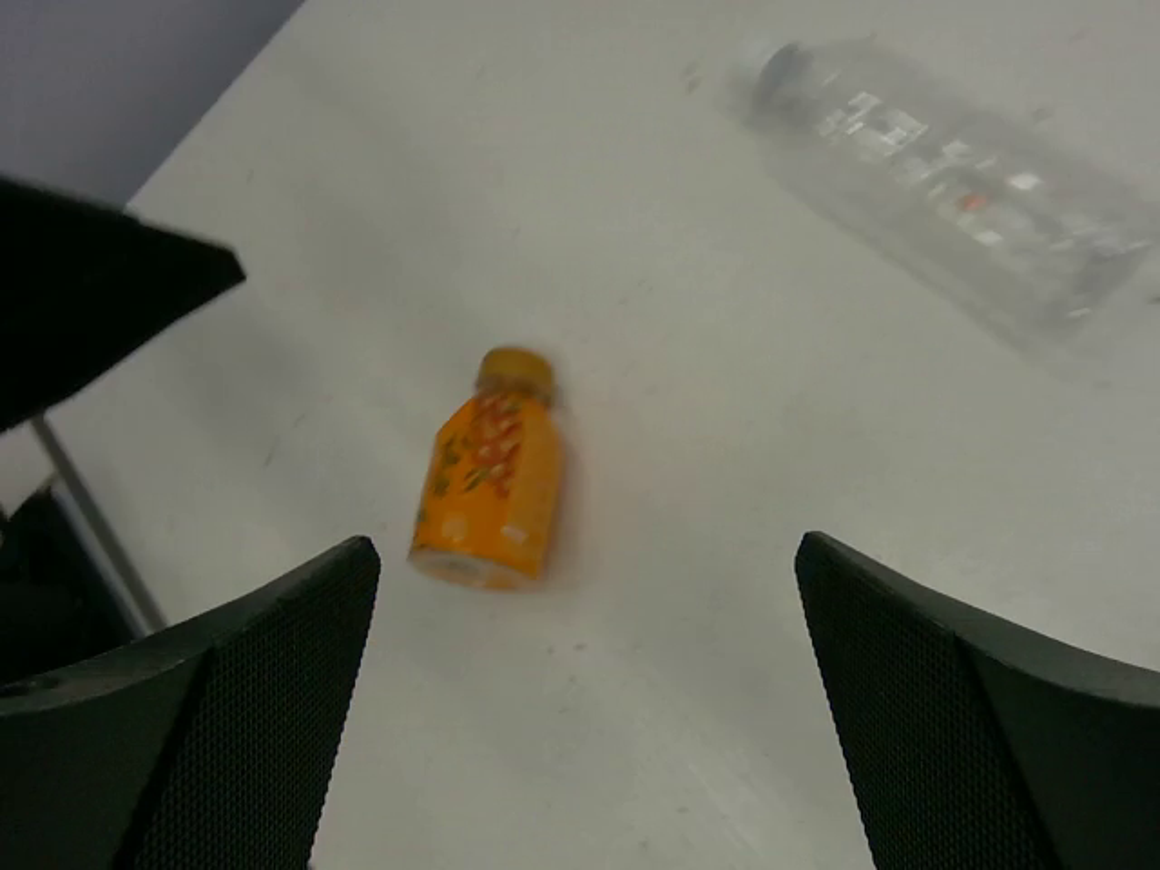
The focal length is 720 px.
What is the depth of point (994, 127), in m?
0.350
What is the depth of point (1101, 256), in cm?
32.3
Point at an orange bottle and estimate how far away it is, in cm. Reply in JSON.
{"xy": [493, 479], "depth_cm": 32.1}
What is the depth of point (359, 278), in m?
0.450
